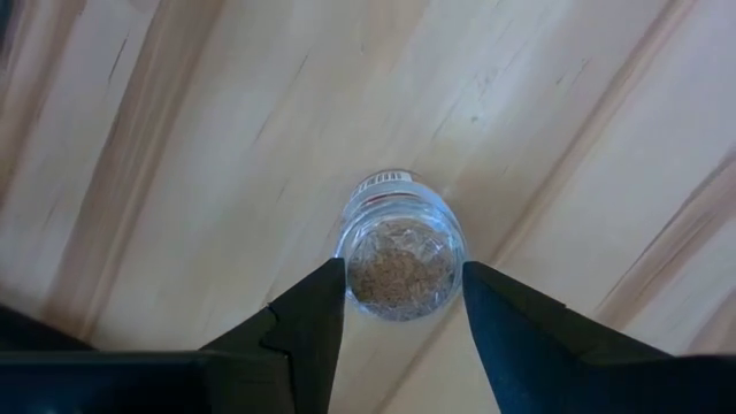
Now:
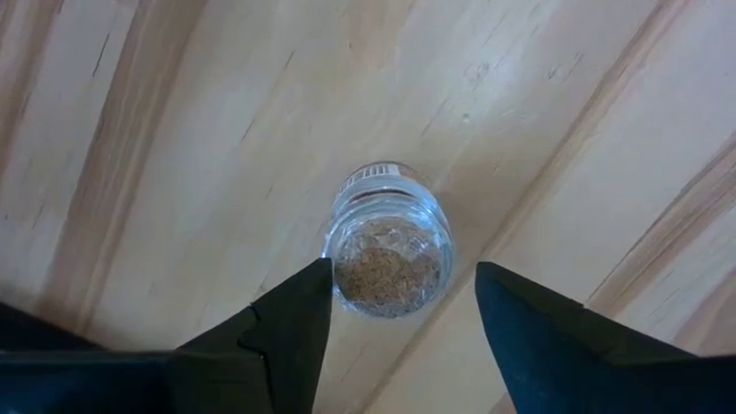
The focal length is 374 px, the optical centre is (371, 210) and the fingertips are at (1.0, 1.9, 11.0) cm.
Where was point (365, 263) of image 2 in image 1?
[380, 264]
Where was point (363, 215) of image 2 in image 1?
[377, 217]
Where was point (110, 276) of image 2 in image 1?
[118, 279]
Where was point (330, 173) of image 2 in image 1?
[341, 176]
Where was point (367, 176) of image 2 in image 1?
[379, 181]
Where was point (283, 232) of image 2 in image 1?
[294, 234]
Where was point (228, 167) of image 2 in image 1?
[238, 166]
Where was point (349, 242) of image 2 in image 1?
[363, 242]
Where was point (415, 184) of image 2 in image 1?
[426, 189]
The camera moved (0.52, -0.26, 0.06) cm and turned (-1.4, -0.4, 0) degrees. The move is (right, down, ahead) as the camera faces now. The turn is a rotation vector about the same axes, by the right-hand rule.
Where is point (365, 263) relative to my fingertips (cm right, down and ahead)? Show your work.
Match in image 1: (380, 264)
Lens distortion: small
Corrected for the turn = (380, 264) rotated by (1.4, 0.4, 0) degrees = (383, 255)
Shift in x = 383 - 365 = 18 px
Pixels from centre = 383 - 371 = 12 px
Depth = (focal length * move right - pixels from centre * move ahead) / shift = (374 * 0.52 - 12 * 0.06) / 18 = (194.48 - 0.72) / 18 = 193.76 / 18 = 10.8 cm
Right of the camera = (x - centre x) * depth / focal length = (365 - 371) * 10.8 / 374 = -0.2 cm
Down from the camera = (y - centre y) * depth / focal length = (263 - 210) * 10.8 / 374 = 1.5 cm
Offset = (right, down, depth) - fingertips = (-0.2, 1.5, 10.8) - (1.0, 1.9, 11.0) = (-1.2, -0.4, -0.2) cm
Between the fingers? yes
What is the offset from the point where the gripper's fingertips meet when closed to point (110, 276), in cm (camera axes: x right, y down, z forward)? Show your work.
Match in image 1: (118, 279)
Lens distortion: small
Corrected for the turn = (118, 279) rotated by (1.4, 0.4, 0) degrees = (123, 269)
Shift in x = 123 - 110 = 13 px
Pixels from centre = 123 - 371 = -248 px
Depth = (focal length * move right - pixels from centre * move ahead) / shift = (374 * 0.52 - (-248) * 0.06) / 13 = (194.48 - (-14.88)) / 13 = 209.36 / 13 = 16.1 cm
Right of the camera ~ -11.4 cm
Down from the camera ~ 2.9 cm
Offset = (right, down, depth) - fingertips = (-11.4, 2.9, 16.1) - (1.0, 1.9, 11.0) = (-12.4, 1.0, 5.1) cm
Between the fingers? no
